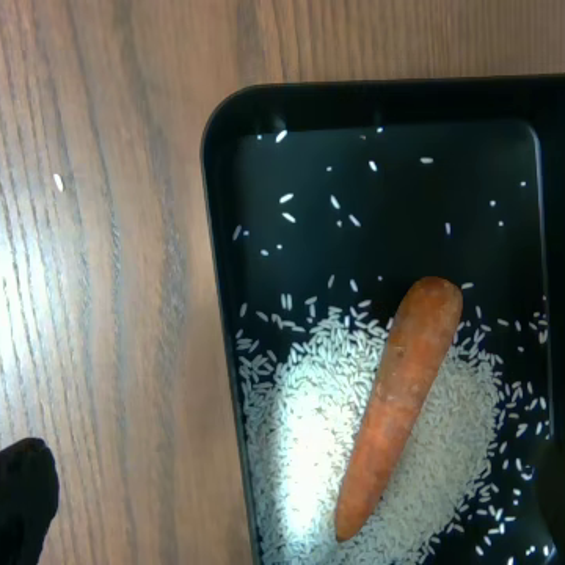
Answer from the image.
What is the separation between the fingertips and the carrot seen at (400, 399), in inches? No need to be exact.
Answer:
Around 6in.
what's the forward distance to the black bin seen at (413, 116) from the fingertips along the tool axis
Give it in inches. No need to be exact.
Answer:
Around 7in.
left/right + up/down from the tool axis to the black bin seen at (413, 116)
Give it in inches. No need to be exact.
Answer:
2in right; 1in up.
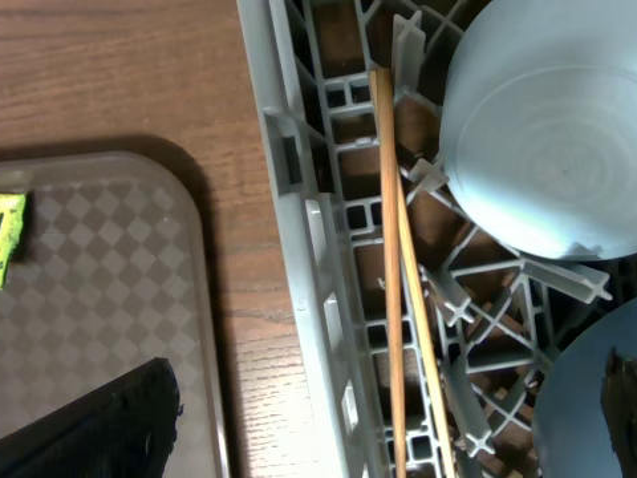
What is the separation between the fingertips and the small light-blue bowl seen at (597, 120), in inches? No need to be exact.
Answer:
Around 4in.
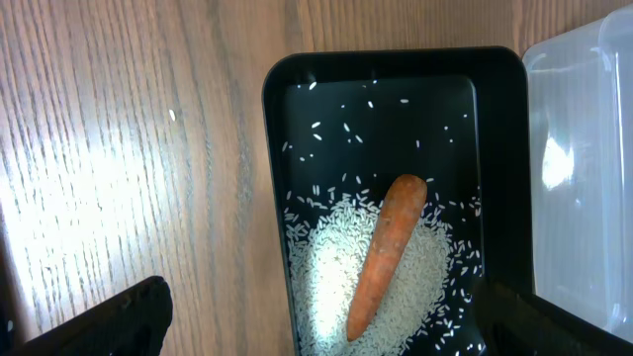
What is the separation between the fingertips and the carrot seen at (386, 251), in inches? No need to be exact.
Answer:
Around 6in.
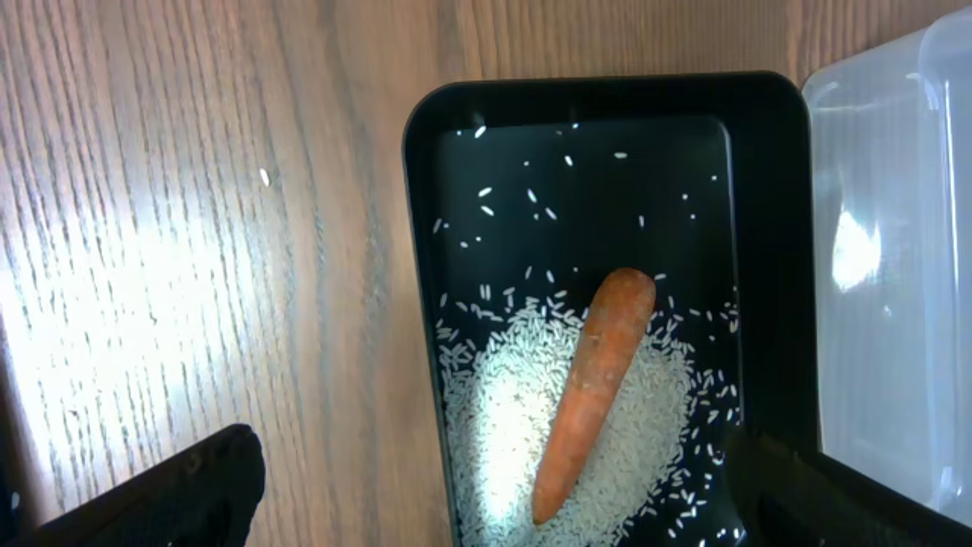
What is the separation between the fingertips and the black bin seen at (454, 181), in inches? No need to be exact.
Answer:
Around 6in.
